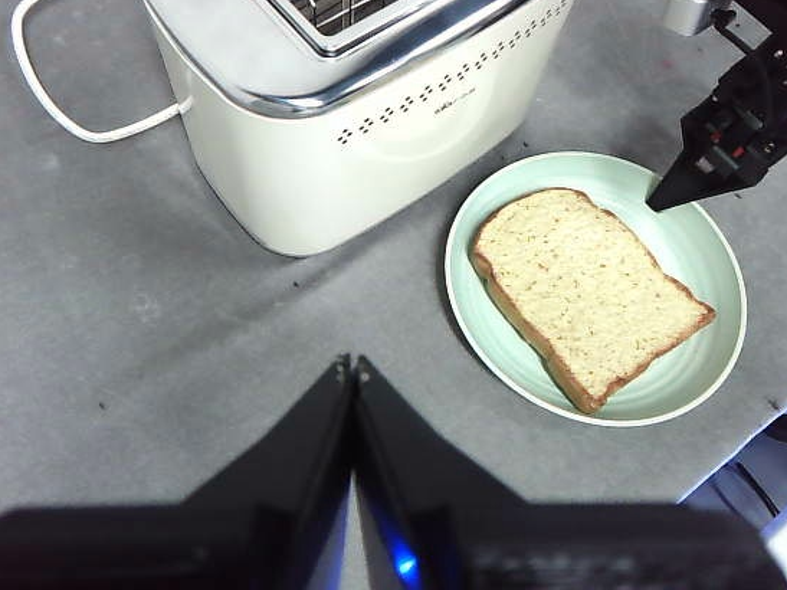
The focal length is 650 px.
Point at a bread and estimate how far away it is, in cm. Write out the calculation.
Position in the image: (566, 272)
Opposite edges: (519, 198), (648, 364)
Span in pixels = sqrt((648 - 519)^2 + (364 - 198)^2) = 210 px
Actual span: about 14.1 cm
Depth = focal length * actual span / span in pixels = 650 * 14.1 / 210 = 43.6 cm
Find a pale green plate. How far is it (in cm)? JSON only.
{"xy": [681, 236], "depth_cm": 48.4}
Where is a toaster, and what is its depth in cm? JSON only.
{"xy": [335, 94], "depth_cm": 31.4}
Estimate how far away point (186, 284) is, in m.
0.462
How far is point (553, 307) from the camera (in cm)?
43.7
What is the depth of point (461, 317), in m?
0.438
